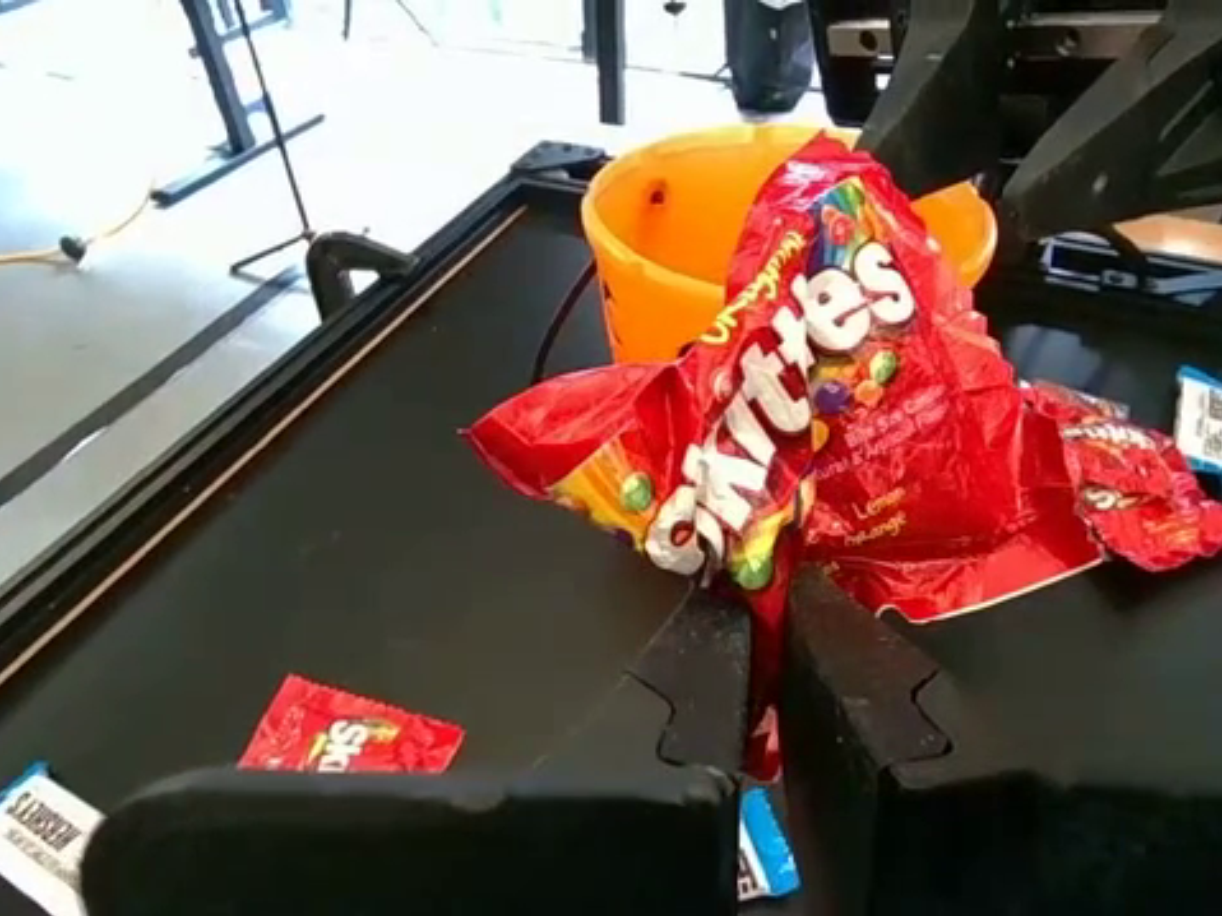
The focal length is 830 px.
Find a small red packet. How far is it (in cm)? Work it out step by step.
Location: (350, 733)
Edges: (259, 723), (458, 726)
Size in the image = √((458 - 259)² + (726 - 723)²) = 199 px
True size ≈ 7.5 cm
Depth = focal length × true size / size in the image = 830 × 7.5 / 199 = 31.3 cm
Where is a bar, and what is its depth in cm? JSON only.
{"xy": [29, 822], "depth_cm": 29.1}
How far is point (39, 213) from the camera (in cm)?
247.4
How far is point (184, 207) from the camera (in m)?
2.510
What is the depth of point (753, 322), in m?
0.099
